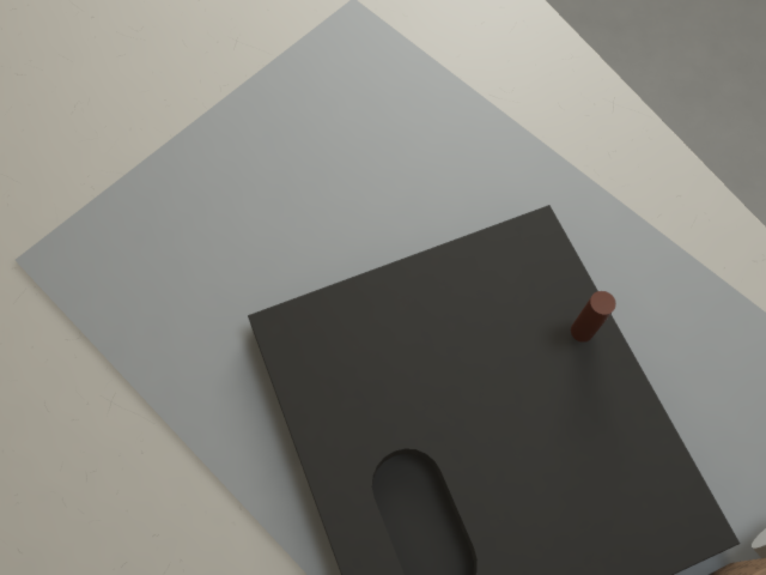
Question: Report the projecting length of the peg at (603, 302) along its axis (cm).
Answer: about 4 cm

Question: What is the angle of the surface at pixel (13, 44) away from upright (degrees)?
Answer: about 90 degrees

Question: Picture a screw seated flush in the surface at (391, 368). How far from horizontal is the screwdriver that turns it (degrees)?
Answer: about 90 degrees

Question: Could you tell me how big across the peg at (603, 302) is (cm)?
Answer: about 1 cm

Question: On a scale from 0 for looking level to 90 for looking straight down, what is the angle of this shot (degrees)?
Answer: about 67 degrees

